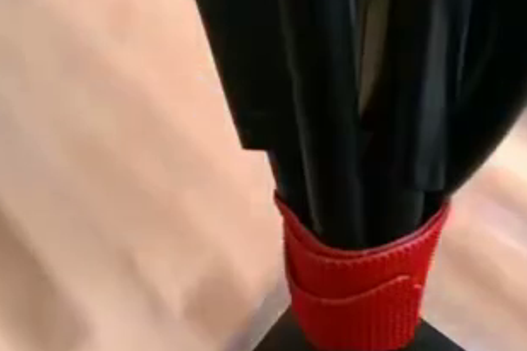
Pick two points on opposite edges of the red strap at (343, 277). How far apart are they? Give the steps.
Physical size ~ 1.9 cm
Opposite edges: (287, 275), (425, 280)
Size in the image = sqrt((425 - 287)**2 + (280 - 275)**2) = 138 px
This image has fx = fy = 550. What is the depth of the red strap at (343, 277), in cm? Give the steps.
Distance from the camera = focal length * physical size / size in the image = 550 * 1.9 / 138 = 7.6 cm
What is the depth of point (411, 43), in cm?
6.4
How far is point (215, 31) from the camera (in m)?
0.071
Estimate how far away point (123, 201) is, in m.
0.376
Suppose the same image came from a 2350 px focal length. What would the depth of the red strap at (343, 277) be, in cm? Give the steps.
Distance from the camera = focal length * physical size / size in the image = 2350 * 1.9 / 138 = 32.4 cm
